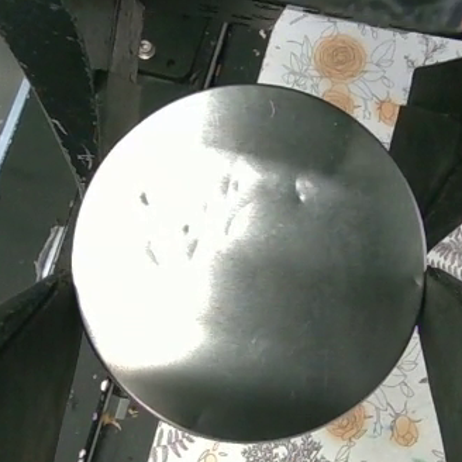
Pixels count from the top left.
the round lid grasp width	8.0 centimetres
depth reading for the round lid	13.9 centimetres
